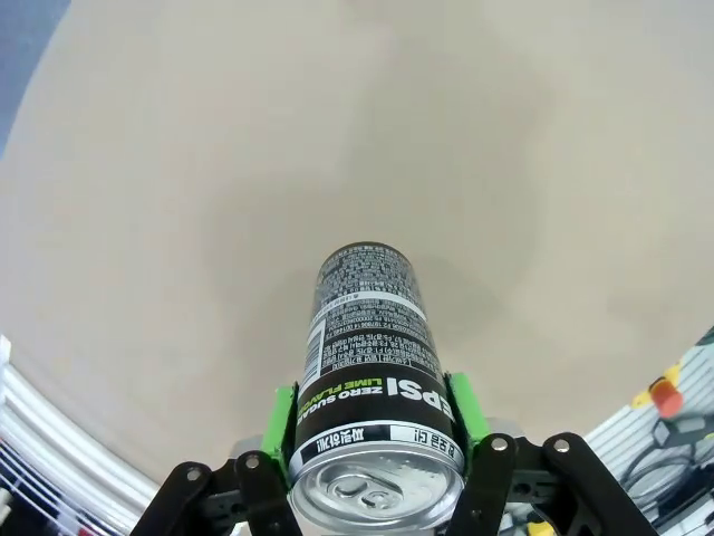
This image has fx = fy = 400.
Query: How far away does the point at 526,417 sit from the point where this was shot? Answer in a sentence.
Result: I'd say 0.333 meters.
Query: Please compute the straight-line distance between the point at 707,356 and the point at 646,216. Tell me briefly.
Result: approx 0.412 meters
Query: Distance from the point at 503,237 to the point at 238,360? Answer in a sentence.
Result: The distance is about 0.228 meters.
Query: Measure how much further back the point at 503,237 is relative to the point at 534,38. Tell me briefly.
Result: by 0.059 meters
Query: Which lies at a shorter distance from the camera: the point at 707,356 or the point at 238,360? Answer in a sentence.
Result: The closer one is the point at 238,360.
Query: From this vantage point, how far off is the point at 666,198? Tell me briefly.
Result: Estimated at 0.241 meters.
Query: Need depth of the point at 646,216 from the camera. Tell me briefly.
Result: Looks like 0.249 meters.
